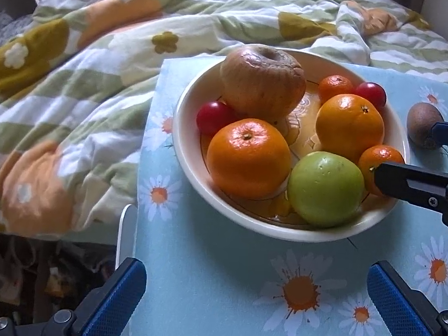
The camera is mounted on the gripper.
Q: Does the green apple lie closer to the camera than the kiwi, or farther from it?
A: Closer
Q: Is the red fruit at x=213, y=116 to the left or right of the green apple in the image?
A: Left
Q: In image coordinates, must the green apple move up or down to reach the kiwi?
A: Up
Q: Which way across the photo must the bowl at x=187, y=141 be dragged so that it reaches the green apple? Answer right or left.
A: Right
Q: The kiwi is where the bowl at x=187, y=141 has to end up. Which way does it move, left or right?
A: Right
Q: Does the green apple exceed the width that fits between gripper fingers opened to 0.081 meters? (yes/no)
A: No
